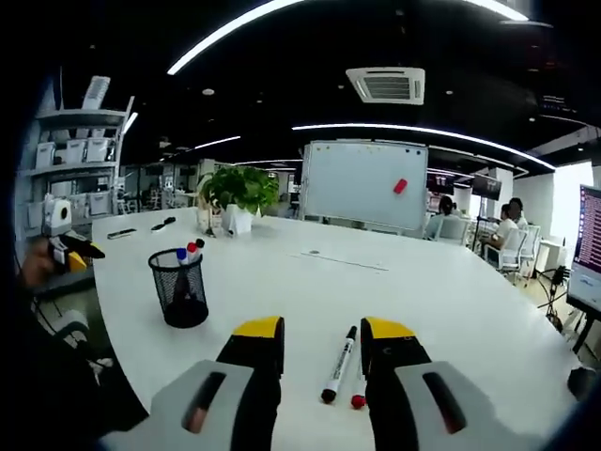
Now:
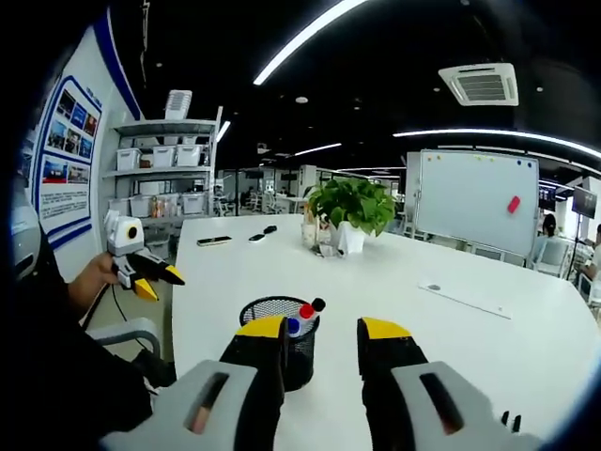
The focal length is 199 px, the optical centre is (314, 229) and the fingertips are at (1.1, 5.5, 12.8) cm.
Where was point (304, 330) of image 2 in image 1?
[190, 260]
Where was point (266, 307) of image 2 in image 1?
[162, 261]
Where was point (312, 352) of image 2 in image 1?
[202, 289]
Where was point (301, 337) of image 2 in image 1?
[189, 266]
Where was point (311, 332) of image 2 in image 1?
[196, 264]
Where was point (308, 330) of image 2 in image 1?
[193, 261]
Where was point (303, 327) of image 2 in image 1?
[189, 258]
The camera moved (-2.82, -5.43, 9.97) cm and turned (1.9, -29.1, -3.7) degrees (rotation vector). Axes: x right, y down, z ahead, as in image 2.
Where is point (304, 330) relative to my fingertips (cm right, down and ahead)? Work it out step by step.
Match in image 1: (190, 260)
Lens distortion: too large to triangulate
Depth by eye: about 17.2 cm
Right of the camera: about -1.0 cm
Down from the camera: about 9.6 cm
From the fingertips = (right, down, depth) - fingertips = (-1.0, 9.6, 17.2) - (1.1, 5.5, 12.8) = (-2.1, 4.1, 4.4) cm
Would closing now pinch that exact spot? no
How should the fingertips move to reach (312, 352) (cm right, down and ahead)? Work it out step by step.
Match in image 1: (202, 289)
Lens distortion: too large to triangulate
Depth by eye: about 20.3 cm
Right of the camera: about -0.3 cm
Down from the camera: about 14.7 cm
From the fingertips = (right, down, depth) - fingertips = (-0.3, 14.7, 20.3) - (1.1, 5.5, 12.8) = (-1.4, 9.2, 7.5) cm
Would closing now pinch that exact spot? no
